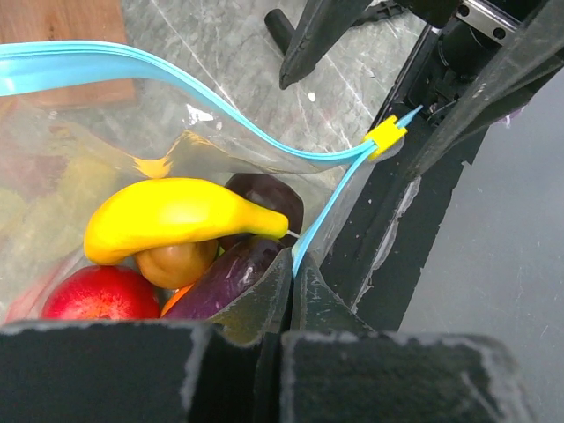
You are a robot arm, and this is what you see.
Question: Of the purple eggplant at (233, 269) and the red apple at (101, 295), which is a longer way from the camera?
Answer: red apple

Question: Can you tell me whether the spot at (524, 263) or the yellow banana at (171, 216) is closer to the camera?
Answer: yellow banana at (171, 216)

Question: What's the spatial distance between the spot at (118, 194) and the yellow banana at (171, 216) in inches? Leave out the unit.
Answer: 1.7

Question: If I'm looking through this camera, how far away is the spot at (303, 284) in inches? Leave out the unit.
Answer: 4.1

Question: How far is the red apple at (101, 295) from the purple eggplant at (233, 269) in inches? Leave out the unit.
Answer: 3.9

